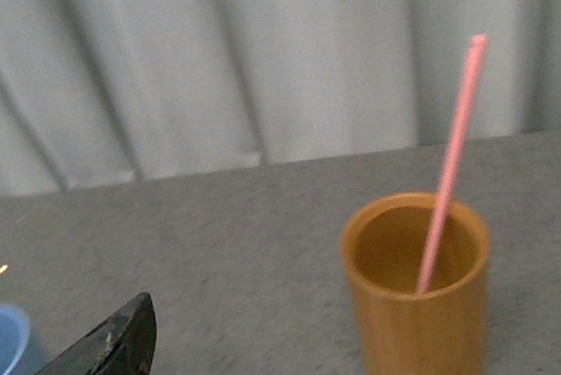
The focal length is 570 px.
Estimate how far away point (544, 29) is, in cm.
58.4
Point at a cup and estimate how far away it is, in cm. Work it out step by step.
Position in the image: (425, 341)
Edges: (355, 309), (486, 309)
Span in pixels = 486 - 355 = 131 px
True span ≈ 7.2 cm
Distance from the camera = focal length × true span / span in pixels = 570 × 7.2 / 131 = 31.3 cm
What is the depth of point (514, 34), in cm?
54.7
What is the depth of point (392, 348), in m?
0.31
